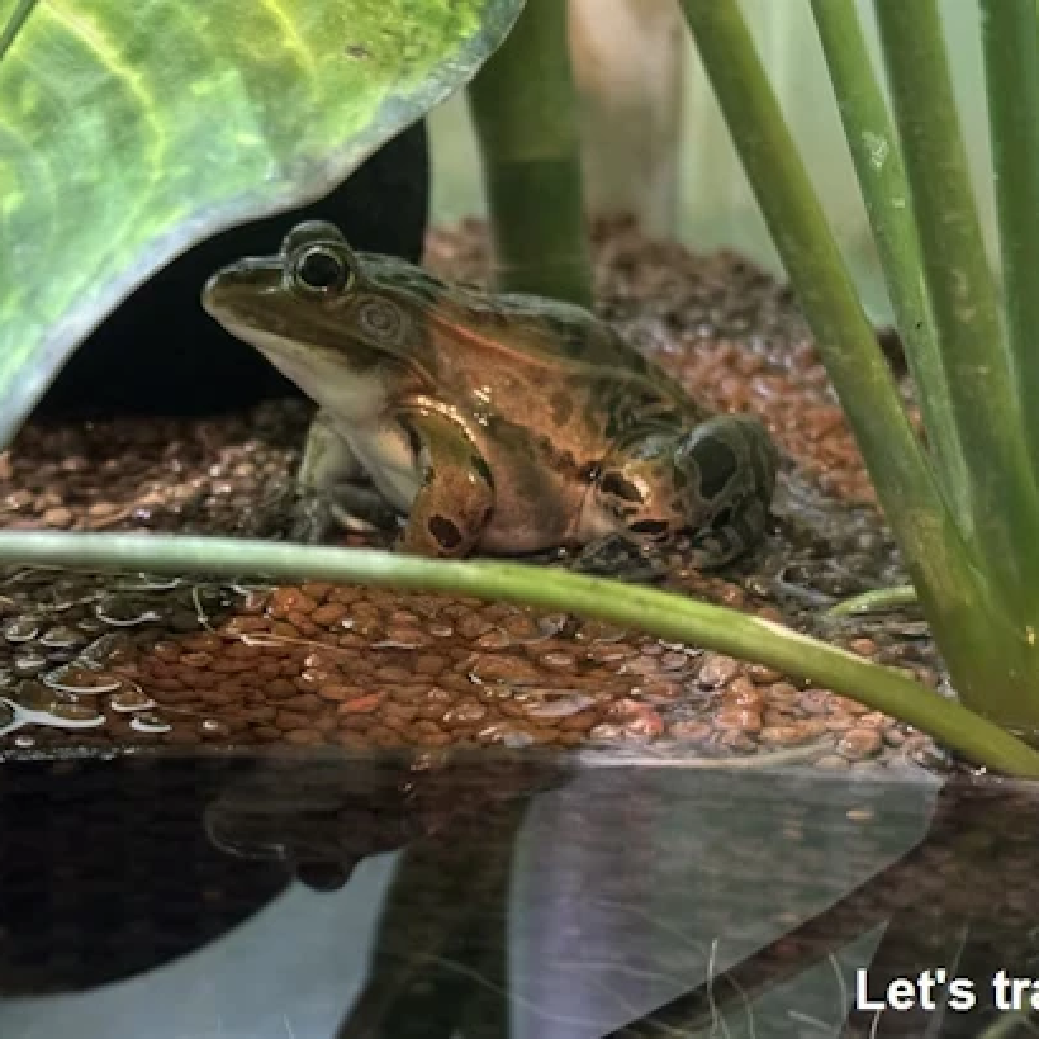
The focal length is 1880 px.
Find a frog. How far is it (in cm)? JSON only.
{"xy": [490, 419], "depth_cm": 20.3}
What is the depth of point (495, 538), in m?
0.202
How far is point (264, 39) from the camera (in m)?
0.112
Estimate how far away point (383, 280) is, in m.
0.202
